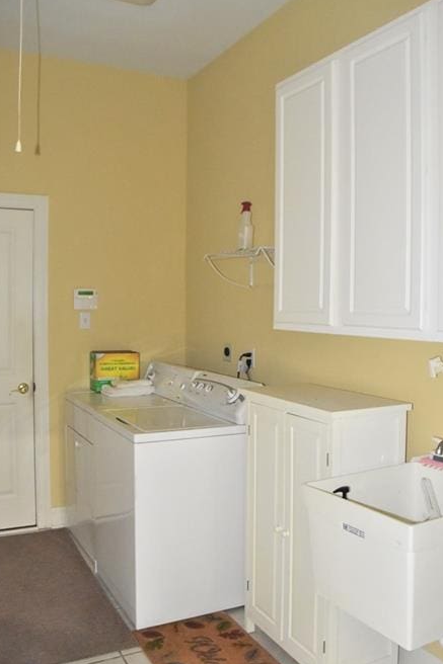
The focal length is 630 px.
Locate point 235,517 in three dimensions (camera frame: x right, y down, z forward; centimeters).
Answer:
(6, 85, 287)

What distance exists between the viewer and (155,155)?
4.23 metres

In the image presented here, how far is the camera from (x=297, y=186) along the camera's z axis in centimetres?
250

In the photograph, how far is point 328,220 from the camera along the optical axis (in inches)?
91.0

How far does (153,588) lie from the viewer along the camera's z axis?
269cm

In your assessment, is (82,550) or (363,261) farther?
(82,550)

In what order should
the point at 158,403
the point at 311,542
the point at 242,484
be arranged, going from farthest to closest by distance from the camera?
1. the point at 158,403
2. the point at 242,484
3. the point at 311,542

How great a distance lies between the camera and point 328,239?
91.3 inches

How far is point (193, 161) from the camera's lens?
13.9 ft

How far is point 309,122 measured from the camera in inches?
95.3

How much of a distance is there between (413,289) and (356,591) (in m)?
0.91

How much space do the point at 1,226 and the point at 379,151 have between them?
2553 mm

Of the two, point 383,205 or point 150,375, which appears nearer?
point 383,205

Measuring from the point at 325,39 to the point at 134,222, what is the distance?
179cm

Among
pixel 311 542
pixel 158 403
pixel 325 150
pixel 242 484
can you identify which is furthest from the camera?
pixel 158 403

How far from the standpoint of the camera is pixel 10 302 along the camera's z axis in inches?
153

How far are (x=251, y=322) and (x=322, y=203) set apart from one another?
1.25 meters

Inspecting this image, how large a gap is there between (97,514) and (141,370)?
1.25 m

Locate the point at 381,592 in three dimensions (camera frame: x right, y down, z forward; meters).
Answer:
(0.44, 0.71, 1.73)

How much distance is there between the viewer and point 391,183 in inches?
80.1

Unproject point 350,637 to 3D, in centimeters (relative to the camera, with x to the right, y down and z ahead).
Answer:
(45, 108, 223)

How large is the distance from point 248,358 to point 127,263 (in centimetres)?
120

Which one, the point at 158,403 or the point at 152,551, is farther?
the point at 158,403
